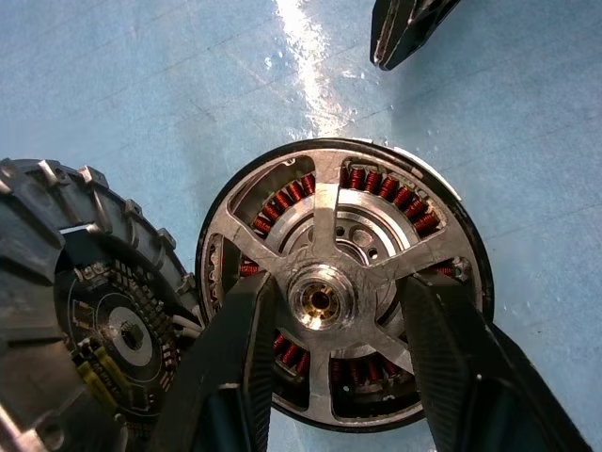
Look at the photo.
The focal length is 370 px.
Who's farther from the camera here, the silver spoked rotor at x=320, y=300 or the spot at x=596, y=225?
spot at x=596, y=225
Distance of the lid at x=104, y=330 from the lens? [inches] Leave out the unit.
3.2
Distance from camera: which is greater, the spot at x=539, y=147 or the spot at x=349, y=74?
spot at x=349, y=74
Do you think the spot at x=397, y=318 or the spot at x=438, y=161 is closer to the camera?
spot at x=397, y=318
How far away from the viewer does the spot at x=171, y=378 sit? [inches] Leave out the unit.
3.6
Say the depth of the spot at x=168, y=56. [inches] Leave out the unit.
7.8
